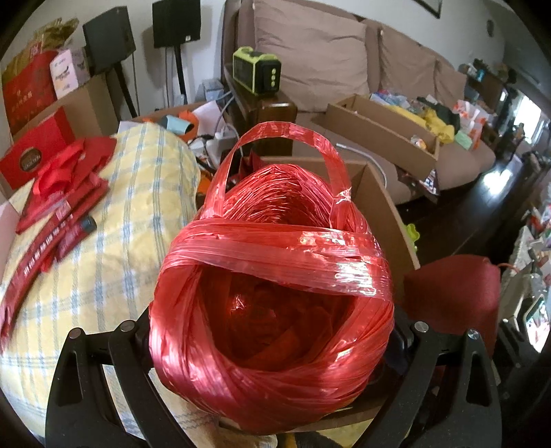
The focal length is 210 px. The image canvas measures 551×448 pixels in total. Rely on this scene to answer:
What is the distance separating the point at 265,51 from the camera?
0.561 m

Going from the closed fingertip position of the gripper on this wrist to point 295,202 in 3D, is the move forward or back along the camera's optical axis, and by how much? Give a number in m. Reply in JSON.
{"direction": "back", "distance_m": 0.025}

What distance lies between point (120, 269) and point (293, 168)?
0.136 metres

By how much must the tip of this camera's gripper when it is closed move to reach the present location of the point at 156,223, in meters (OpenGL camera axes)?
(-0.093, 0.033, -0.021)

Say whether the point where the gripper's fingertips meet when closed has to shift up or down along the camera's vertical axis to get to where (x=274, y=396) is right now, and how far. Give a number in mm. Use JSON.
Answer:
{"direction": "down", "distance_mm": 18}

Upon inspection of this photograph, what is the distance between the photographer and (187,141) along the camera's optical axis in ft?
1.795

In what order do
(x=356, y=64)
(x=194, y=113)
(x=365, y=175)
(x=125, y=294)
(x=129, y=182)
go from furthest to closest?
(x=356, y=64)
(x=194, y=113)
(x=365, y=175)
(x=129, y=182)
(x=125, y=294)

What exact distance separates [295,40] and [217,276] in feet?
2.692

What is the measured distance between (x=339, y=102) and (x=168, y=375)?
738 millimetres

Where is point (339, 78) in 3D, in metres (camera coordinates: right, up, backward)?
(0.251, 0.550, -0.658)

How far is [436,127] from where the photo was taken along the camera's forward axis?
63.0cm

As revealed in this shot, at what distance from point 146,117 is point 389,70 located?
1110mm

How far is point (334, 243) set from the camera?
68 mm

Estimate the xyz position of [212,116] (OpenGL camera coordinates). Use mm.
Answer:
(-197, 337, -602)

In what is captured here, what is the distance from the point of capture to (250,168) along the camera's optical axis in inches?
12.18

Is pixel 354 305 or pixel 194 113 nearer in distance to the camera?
pixel 354 305

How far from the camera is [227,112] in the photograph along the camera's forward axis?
60.4 centimetres

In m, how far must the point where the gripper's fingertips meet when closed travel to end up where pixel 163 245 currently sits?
0.084

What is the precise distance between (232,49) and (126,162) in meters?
0.838

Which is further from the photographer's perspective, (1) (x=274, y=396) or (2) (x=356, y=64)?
(2) (x=356, y=64)

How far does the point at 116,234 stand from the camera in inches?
5.50

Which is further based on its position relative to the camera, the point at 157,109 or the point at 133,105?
the point at 157,109

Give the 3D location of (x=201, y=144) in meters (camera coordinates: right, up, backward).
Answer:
(-0.206, 0.219, -0.552)

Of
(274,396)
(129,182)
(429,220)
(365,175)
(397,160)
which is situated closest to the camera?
(274,396)

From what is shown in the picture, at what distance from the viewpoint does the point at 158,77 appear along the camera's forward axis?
70.1cm

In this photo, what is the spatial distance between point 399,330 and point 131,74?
3.716ft

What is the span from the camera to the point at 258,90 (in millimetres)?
367
